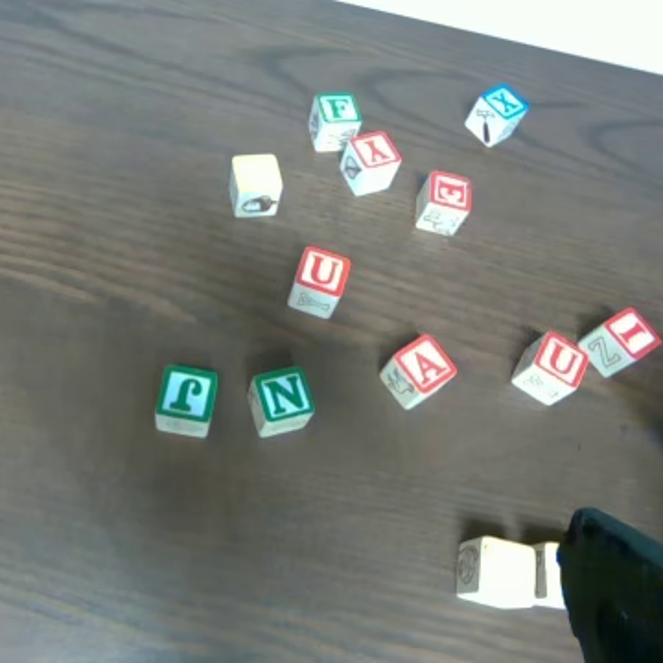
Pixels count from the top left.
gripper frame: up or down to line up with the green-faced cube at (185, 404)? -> Down.
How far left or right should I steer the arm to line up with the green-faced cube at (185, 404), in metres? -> Left 0.04 metres.
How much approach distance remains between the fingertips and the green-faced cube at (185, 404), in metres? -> 0.21 metres.
